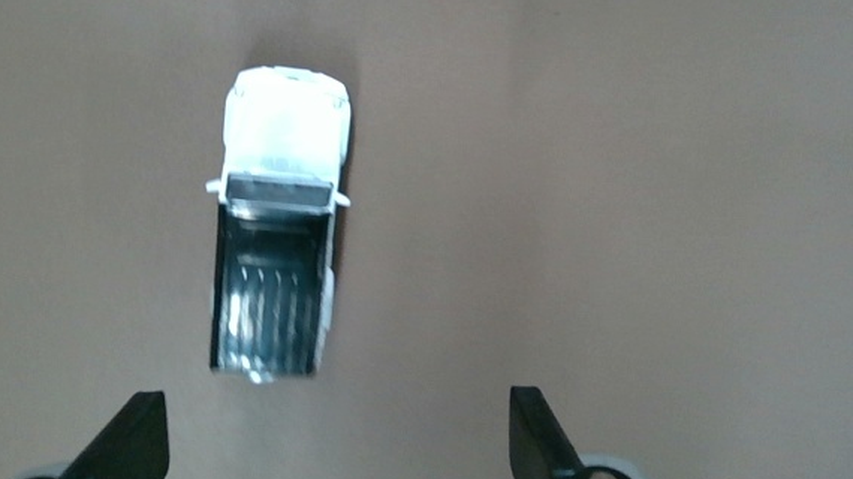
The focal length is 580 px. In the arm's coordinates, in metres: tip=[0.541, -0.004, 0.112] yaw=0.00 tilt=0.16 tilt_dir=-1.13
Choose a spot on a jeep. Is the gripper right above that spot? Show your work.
Jeep: at (279, 243)
Going straight down, the gripper lands at: (339, 257)
Offset right in the picture ≈ -0.023 m
Offset up in the picture ≈ 0.024 m
Picture right, in the arm's axes = (cos(yaw), sin(yaw)) = (cos(0.00), sin(0.00)) = (1.000, 0.000)
Picture up, in the arm's axes = (-sin(yaw), cos(yaw)) = (0.000, 1.000)
Move = offset right × picture right + offset up × picture up = -0.023 × (1.000, 0.000) + 0.024 × (0.000, 1.000) = (-0.023, 0.024) m
Goal = tip + move = (0.541, -0.004) + (-0.023, 0.024) = (0.518, 0.020) m
Distance to move = √((-0.023)² + 0.024²) = 0.033 m
Lined up (within 0.02 m)? 0.033 ≥ 0.02, so no
